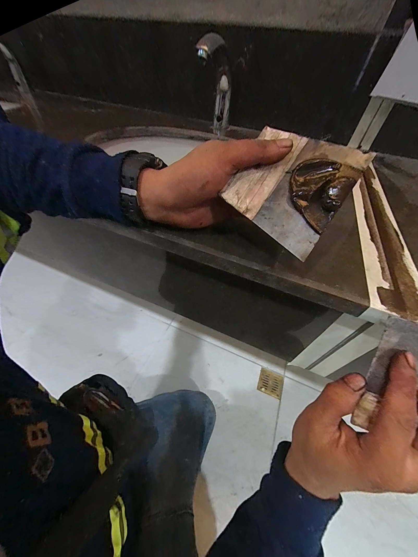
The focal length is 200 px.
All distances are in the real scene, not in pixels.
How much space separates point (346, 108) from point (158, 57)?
486 mm

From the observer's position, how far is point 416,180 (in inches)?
16.34

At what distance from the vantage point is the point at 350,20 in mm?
439

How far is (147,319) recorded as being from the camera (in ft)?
3.43

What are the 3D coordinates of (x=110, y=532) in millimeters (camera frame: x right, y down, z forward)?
(-120, 310, 241)

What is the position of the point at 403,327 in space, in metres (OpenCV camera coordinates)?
(0.163, 0.041, 0.165)

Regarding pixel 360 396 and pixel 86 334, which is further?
pixel 86 334

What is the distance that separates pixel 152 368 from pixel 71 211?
833mm

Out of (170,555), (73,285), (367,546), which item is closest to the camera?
(170,555)

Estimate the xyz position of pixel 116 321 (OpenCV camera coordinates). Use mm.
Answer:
(-472, 222, 1010)

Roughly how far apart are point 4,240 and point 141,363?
0.79 m

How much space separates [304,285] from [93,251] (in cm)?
34.6

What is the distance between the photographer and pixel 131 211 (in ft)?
0.69

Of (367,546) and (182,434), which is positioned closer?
(182,434)

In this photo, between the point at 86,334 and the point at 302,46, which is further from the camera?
the point at 86,334

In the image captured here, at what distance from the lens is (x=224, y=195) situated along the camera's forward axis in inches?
7.39

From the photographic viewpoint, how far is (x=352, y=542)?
1.917 feet

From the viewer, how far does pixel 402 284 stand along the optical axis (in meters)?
0.20

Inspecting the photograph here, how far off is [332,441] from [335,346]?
12.7 cm

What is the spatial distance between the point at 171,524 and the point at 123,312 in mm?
840

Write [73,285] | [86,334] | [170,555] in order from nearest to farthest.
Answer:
[170,555] → [86,334] → [73,285]

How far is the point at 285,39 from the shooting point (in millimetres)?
492

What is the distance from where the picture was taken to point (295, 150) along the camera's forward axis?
7.22 inches
